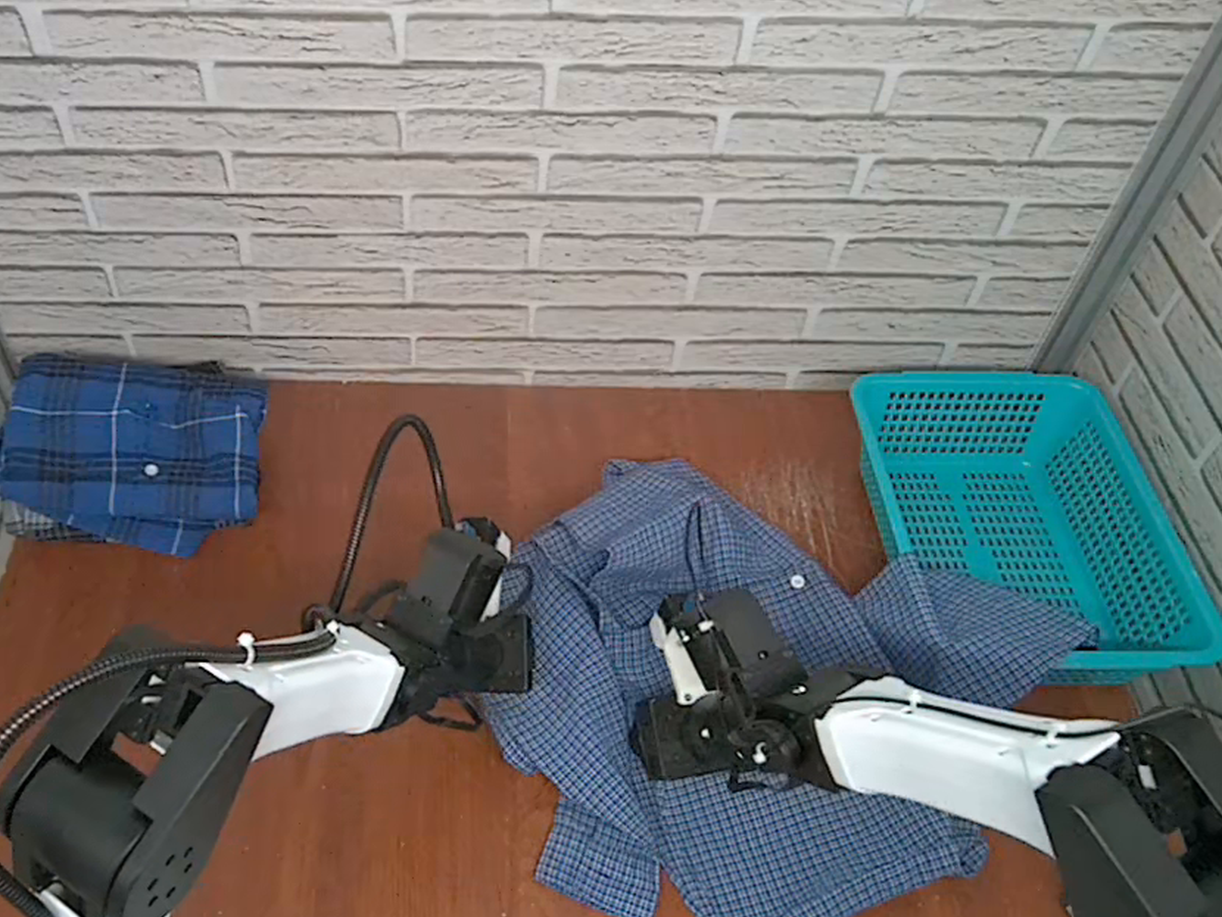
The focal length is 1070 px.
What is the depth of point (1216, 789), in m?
0.493
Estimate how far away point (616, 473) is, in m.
1.126
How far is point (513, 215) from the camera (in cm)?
110.5
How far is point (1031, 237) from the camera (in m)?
1.131
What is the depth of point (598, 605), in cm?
97.4
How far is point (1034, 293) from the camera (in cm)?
118.1
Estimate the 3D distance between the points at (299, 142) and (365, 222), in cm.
10.9
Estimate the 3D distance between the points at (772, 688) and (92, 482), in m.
0.674
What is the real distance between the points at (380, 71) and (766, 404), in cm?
58.0
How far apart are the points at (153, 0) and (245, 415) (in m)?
0.389
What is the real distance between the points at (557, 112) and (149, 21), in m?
0.377
